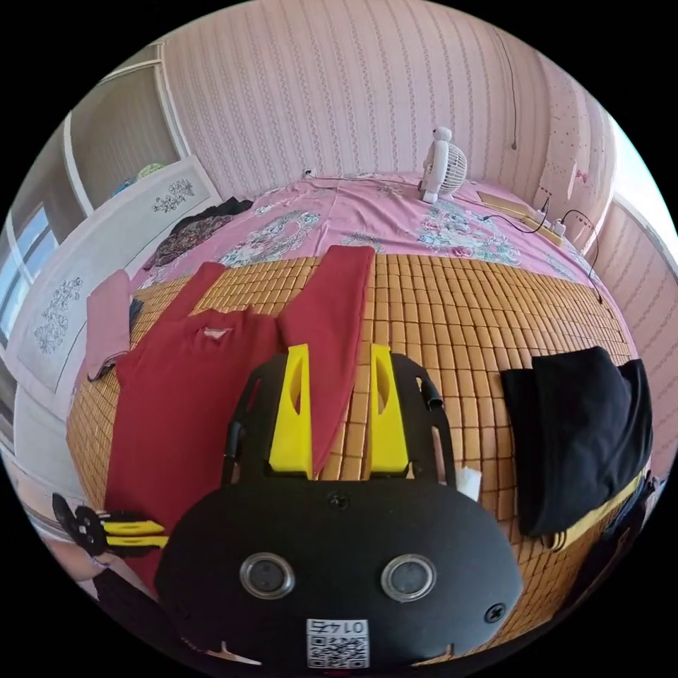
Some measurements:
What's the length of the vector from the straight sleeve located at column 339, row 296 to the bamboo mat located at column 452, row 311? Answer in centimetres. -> About 18.5 centimetres apart.
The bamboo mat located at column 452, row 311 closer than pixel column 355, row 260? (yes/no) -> yes
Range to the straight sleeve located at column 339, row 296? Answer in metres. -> The camera is 0.318 metres from the straight sleeve located at column 339, row 296.
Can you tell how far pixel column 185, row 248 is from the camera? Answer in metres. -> I'd estimate 0.669 metres.
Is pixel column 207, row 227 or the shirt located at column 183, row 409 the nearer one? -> The shirt located at column 183, row 409 is nearer the lens.
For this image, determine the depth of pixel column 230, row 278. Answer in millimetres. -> Maybe 441 millimetres.
